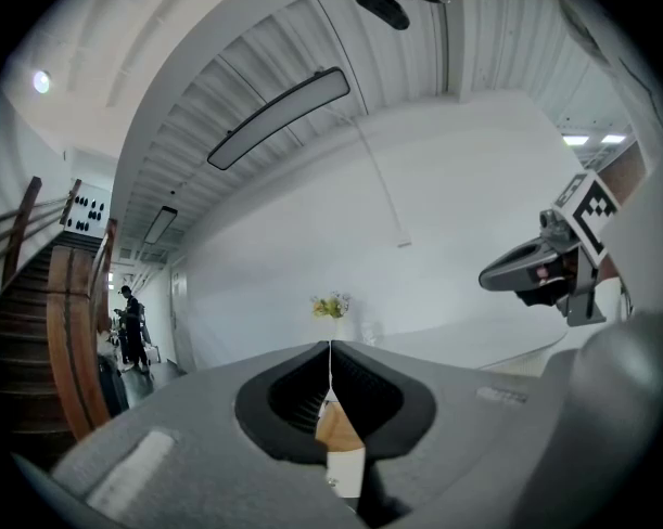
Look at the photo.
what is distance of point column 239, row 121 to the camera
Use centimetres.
106.8

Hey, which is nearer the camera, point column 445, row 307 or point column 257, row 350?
point column 445, row 307

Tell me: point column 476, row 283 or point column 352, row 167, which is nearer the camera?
point column 476, row 283

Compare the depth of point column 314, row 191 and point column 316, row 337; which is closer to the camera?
point column 316, row 337

